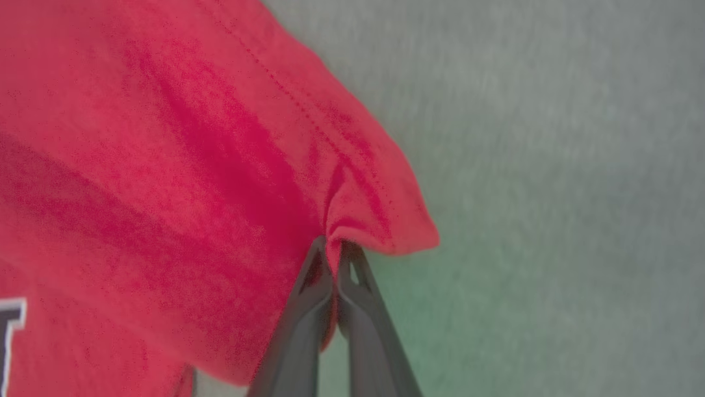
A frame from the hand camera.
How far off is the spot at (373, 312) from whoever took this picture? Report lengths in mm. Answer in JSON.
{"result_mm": 72}
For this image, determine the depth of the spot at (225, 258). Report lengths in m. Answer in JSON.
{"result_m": 0.116}
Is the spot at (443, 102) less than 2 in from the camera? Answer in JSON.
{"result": false}
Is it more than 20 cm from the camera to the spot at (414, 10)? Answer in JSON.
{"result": false}
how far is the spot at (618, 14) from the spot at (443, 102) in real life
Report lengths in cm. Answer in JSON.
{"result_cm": 9.0}
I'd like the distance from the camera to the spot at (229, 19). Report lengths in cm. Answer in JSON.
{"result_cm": 11.4}
